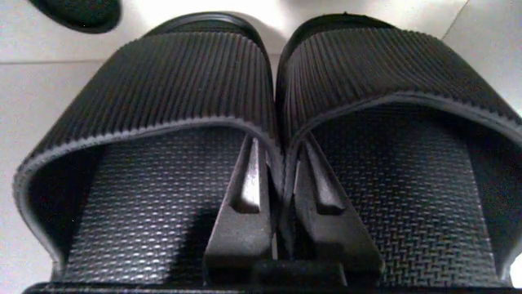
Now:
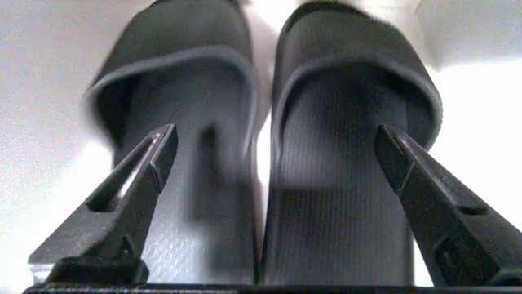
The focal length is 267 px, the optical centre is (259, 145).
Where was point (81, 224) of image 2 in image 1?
on the gripper
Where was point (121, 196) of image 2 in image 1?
on the gripper
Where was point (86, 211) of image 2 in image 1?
on the gripper
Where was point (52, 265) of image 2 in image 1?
on the gripper
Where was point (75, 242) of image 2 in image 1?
on the gripper
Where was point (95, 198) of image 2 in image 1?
on the gripper
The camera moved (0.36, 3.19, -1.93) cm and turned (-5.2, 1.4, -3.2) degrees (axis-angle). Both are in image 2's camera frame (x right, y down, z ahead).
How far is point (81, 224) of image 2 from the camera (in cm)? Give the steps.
In image 1: it moves with the camera, so can't triangulate
Estimated depth ≈ 7.2 cm
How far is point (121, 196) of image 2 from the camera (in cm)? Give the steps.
In image 1: it moves with the camera, so can't triangulate
Estimated depth ≈ 8.6 cm
